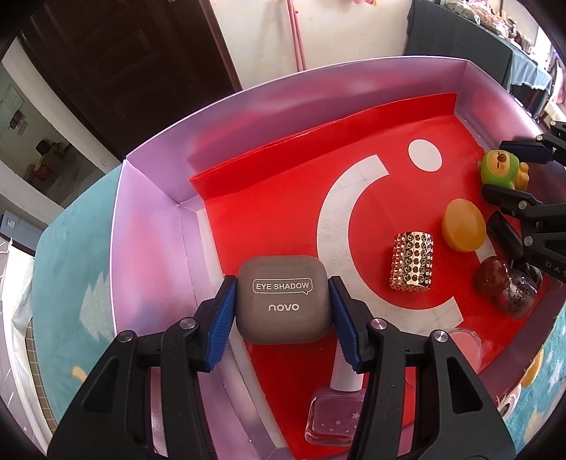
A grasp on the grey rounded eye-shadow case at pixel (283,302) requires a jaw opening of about 0.045 meters.
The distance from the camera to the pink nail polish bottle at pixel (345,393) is 0.081 meters.
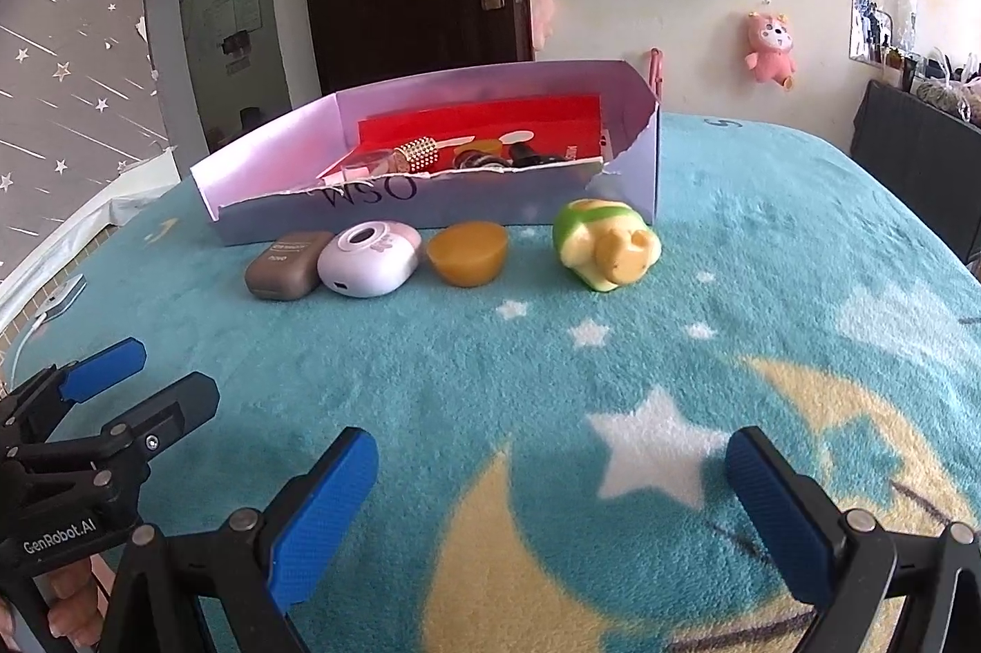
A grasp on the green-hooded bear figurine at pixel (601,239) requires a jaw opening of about 0.043 meters.
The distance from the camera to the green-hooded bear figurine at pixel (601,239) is 0.160 meters.
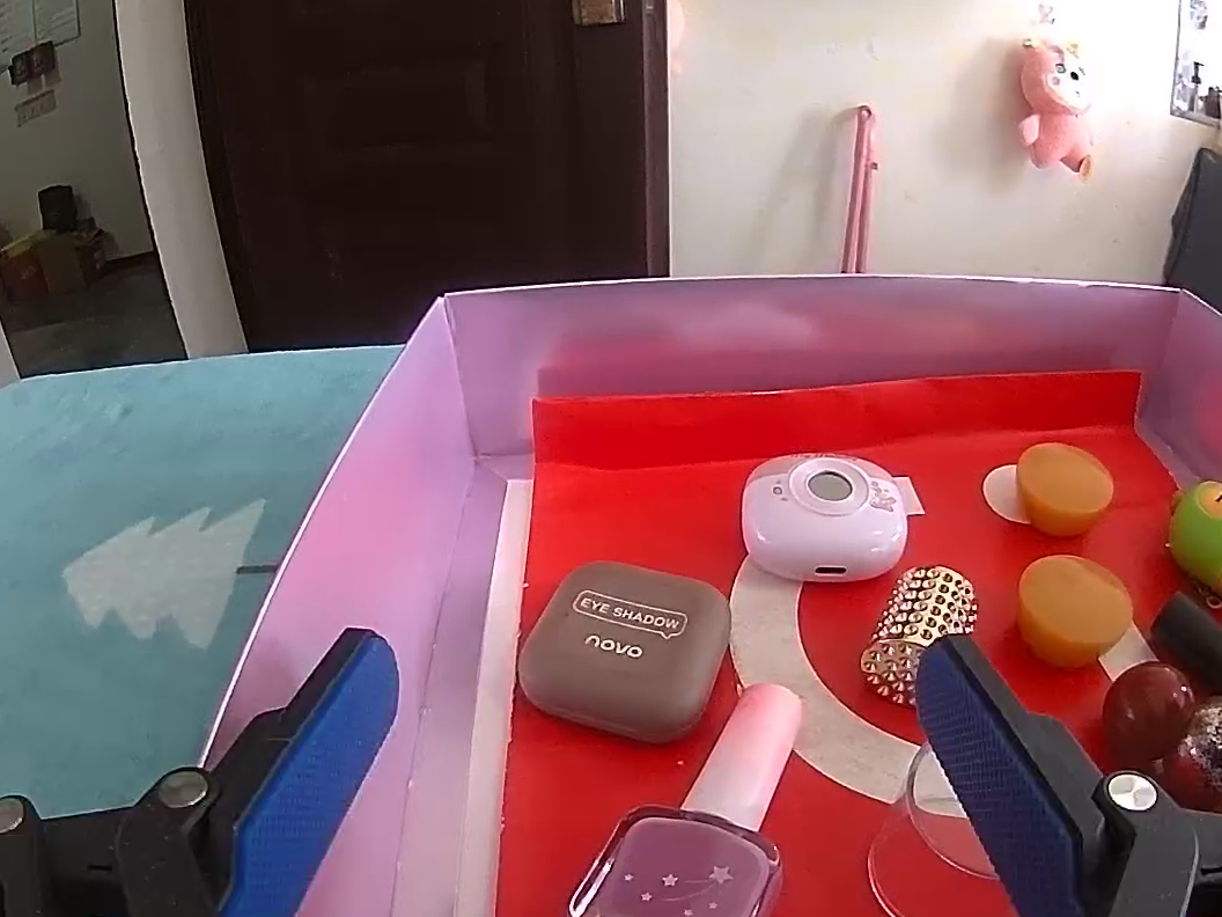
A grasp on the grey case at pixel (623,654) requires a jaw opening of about 0.047 meters.
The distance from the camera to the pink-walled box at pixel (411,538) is 0.192 meters.
